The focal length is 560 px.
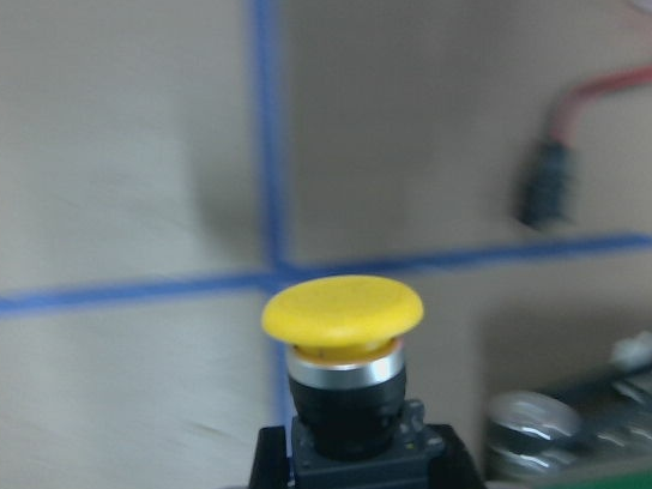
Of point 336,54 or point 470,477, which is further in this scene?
point 336,54

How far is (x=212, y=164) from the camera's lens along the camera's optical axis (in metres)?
0.26

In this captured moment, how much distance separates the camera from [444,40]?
0.26 m

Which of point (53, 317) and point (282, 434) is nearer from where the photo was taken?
point (282, 434)

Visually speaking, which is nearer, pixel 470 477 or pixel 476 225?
pixel 470 477

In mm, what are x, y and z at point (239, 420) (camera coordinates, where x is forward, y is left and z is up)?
(284, 45, -91)

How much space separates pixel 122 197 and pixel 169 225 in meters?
0.03

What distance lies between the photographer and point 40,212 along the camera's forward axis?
252 millimetres

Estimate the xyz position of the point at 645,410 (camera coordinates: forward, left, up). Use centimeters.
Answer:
(28.3, -16.2, -8.4)

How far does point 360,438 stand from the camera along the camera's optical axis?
0.13 meters

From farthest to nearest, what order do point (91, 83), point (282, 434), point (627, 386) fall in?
point (627, 386) > point (91, 83) > point (282, 434)

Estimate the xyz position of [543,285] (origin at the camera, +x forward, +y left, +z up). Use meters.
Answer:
(0.286, -0.111, -0.021)

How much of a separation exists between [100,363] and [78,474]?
2.59 inches

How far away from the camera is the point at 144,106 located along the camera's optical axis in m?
0.25

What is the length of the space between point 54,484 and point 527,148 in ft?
0.97

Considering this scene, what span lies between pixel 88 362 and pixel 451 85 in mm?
220

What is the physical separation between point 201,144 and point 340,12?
85 millimetres

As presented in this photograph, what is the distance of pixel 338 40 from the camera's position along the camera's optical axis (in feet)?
0.82

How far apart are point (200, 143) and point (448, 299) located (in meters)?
0.14

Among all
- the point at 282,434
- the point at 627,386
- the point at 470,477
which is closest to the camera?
the point at 470,477

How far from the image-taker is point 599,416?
11.18 inches

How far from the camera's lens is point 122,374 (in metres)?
0.27

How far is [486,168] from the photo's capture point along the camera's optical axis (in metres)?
0.27
